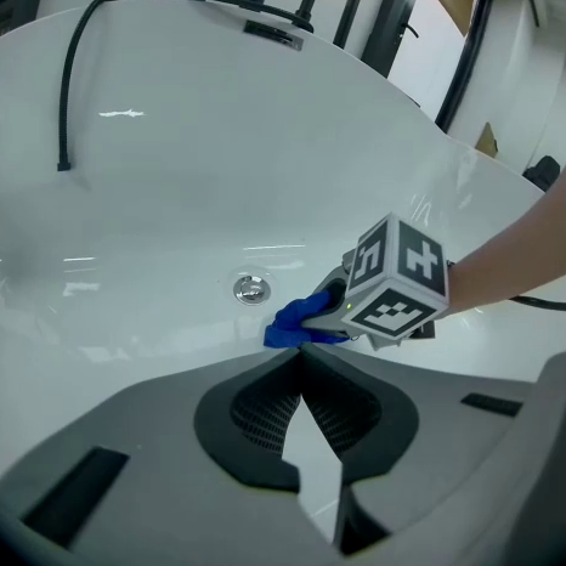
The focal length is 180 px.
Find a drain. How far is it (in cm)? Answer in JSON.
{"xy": [252, 290], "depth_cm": 31.2}
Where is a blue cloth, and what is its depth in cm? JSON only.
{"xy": [287, 332], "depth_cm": 24.4}
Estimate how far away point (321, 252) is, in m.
0.431
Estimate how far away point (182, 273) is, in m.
0.281
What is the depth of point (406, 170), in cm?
45.4
